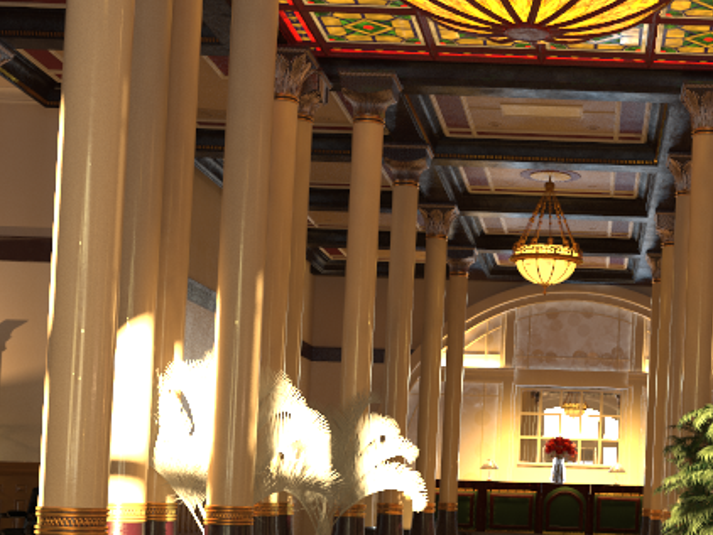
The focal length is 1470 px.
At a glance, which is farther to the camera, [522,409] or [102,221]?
[522,409]

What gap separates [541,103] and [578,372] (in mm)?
14205

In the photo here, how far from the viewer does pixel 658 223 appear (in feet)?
79.3

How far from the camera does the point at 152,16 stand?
476 inches

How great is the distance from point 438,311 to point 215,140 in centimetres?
486

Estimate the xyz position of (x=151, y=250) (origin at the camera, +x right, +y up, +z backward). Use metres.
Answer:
(-1.53, 0.10, -11.88)

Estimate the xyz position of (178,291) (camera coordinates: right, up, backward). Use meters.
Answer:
(-1.42, -0.22, -12.65)

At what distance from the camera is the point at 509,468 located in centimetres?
3264

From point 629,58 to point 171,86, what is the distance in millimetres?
6272

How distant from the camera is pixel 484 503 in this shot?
97.5ft

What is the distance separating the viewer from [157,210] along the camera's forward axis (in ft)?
39.3

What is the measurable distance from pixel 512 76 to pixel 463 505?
14.1 m

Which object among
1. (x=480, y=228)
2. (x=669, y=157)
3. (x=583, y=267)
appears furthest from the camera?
(x=583, y=267)

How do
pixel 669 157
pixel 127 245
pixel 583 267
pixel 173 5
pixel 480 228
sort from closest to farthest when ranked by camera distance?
pixel 127 245
pixel 173 5
pixel 669 157
pixel 480 228
pixel 583 267

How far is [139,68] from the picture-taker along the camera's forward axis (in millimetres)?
12028

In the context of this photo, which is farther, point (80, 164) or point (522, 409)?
point (522, 409)

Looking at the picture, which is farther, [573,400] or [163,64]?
[573,400]

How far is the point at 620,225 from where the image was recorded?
27331 mm

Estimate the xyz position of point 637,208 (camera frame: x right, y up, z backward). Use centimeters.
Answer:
(476, 103, -2487)

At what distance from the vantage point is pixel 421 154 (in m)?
20.8

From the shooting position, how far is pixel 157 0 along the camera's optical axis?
12136 millimetres

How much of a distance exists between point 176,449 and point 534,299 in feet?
71.1

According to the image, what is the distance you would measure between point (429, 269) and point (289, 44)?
8.59 m
